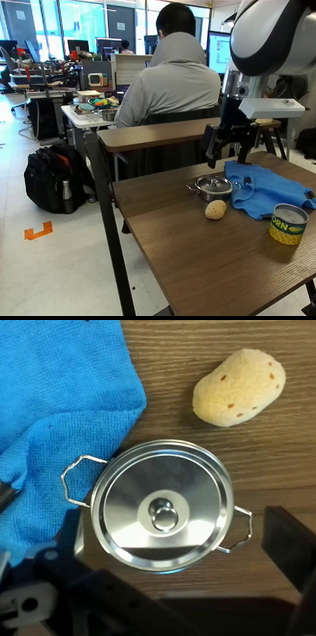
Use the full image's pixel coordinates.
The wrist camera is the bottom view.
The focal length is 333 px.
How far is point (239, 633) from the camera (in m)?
0.084
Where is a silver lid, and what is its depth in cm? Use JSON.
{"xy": [164, 470], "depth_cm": 22.6}
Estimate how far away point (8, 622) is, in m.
0.091
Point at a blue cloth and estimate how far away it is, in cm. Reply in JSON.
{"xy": [0, 420], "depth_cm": 23.3}
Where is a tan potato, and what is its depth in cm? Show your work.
Pixel: (238, 388)
Opposite edges: (219, 365), (258, 413)
Apparent span = sqrt((258 - 219)^2 + (413 - 365)^2) = 62 px
True span: about 3.9 cm
Depth = focal length * true span / apparent span = 333 * 3.9 / 62 = 20.9 cm
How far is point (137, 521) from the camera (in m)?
0.241
